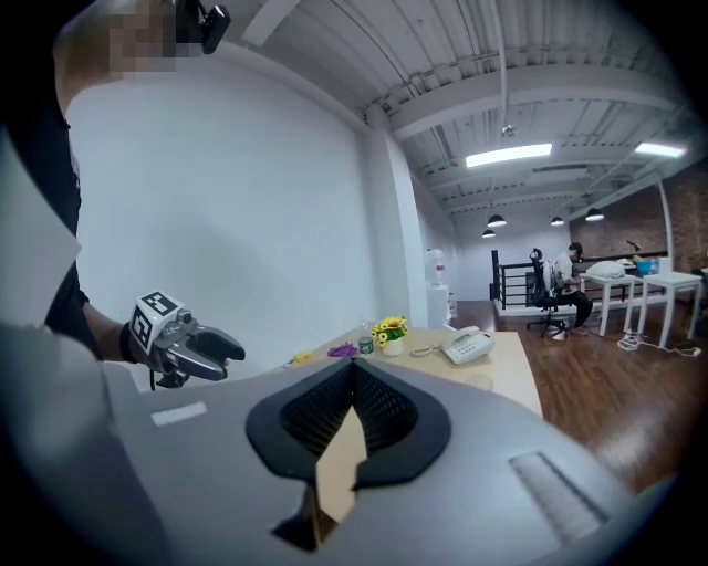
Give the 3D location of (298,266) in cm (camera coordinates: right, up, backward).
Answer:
(-30.7, 6.7, -86.8)

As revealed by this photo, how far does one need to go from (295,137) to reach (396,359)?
140.6 centimetres

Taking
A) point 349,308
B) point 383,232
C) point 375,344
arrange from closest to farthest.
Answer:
point 375,344 < point 349,308 < point 383,232

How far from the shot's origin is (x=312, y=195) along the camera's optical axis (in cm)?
95.5

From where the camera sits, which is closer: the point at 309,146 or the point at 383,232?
the point at 309,146

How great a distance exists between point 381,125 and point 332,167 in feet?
2.835

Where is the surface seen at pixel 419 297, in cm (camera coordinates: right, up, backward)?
(63.5, -18.3, -158.0)

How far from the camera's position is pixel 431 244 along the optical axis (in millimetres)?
3110

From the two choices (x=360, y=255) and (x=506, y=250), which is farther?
(x=506, y=250)

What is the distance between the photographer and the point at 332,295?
1.048m

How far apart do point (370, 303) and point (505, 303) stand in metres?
2.844

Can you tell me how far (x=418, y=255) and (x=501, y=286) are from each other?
2357mm

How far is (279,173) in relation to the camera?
0.781 m

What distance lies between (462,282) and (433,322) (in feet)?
12.807

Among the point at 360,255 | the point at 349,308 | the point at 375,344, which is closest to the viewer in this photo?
the point at 375,344

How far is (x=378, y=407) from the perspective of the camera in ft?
0.232

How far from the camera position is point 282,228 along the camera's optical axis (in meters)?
0.805

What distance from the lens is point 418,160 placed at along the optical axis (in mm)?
2437

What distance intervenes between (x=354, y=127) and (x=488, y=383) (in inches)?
81.67

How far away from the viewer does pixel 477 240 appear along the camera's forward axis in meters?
4.567

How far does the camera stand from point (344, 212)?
46.31 inches

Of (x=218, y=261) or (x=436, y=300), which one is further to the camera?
(x=436, y=300)

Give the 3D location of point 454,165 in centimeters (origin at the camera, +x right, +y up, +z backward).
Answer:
(183.6, 212.7, -248.3)
